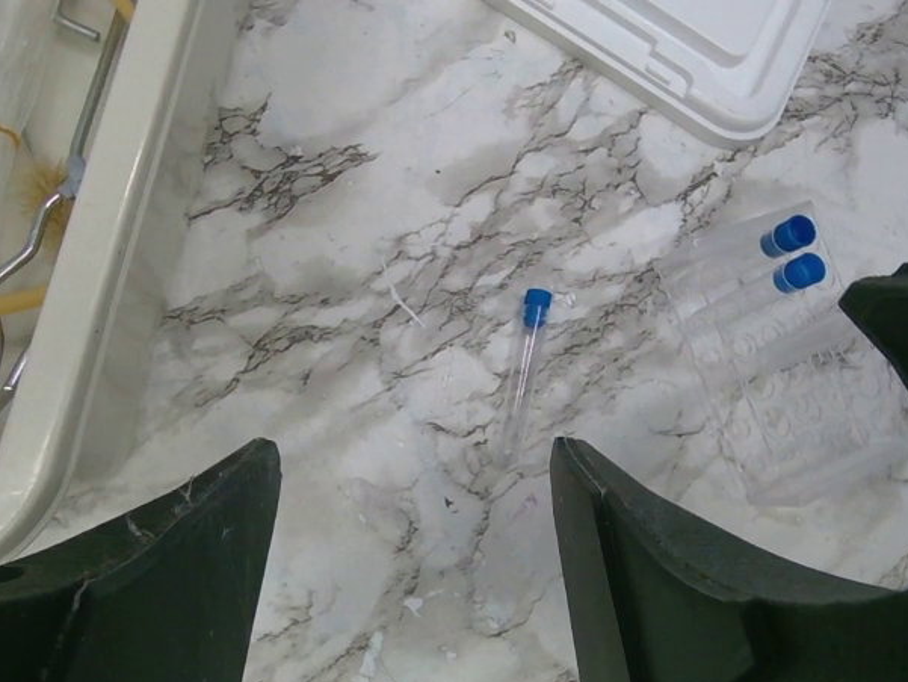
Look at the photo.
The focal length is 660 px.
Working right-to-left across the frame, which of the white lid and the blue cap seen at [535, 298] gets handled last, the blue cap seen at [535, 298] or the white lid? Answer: The blue cap
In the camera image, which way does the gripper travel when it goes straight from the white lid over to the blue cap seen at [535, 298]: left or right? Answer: Left
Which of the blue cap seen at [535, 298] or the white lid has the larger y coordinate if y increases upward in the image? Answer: The white lid
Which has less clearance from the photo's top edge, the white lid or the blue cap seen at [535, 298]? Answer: The white lid
